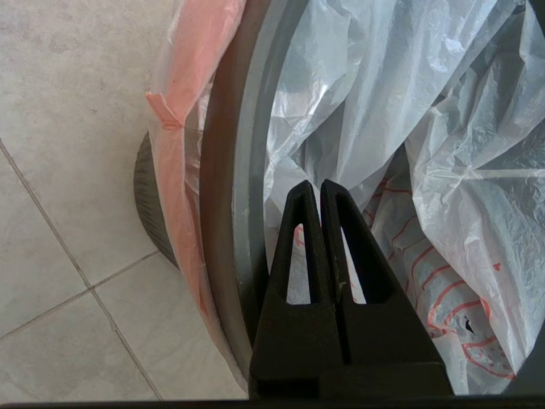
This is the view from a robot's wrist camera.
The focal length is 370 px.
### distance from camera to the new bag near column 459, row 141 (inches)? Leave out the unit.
9.3

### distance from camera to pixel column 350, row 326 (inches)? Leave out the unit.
3.0

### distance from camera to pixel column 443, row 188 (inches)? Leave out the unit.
9.6

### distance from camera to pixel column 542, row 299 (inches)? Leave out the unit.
8.3

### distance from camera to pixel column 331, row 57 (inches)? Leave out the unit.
6.2

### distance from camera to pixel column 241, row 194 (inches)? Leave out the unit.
3.5

